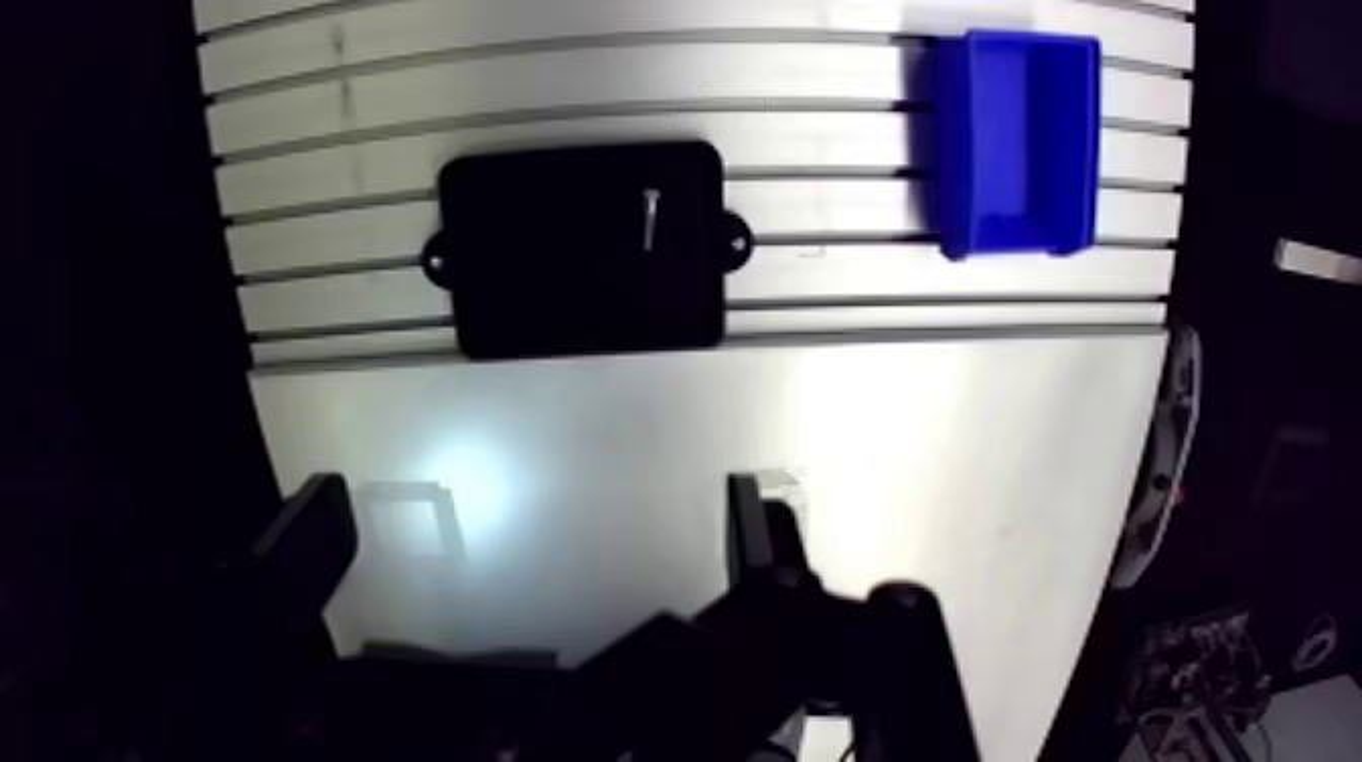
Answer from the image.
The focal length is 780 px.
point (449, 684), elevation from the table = 48.5 cm
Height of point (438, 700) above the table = 48.8 cm
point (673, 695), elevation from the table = 48.6 cm
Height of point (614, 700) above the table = 48.8 cm
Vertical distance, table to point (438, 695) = 48.7 cm
